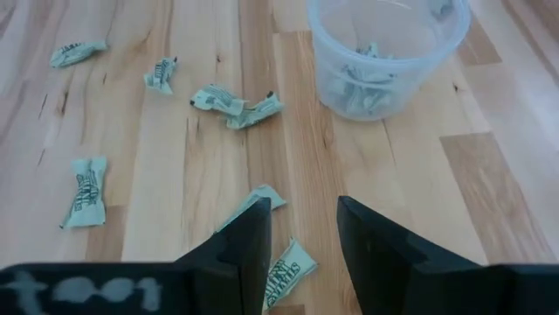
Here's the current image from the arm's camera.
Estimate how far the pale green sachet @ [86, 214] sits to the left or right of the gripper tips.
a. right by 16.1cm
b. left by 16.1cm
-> b
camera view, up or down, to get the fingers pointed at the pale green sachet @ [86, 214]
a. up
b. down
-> b
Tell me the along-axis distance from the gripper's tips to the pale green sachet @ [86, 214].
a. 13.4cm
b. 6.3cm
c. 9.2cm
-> c
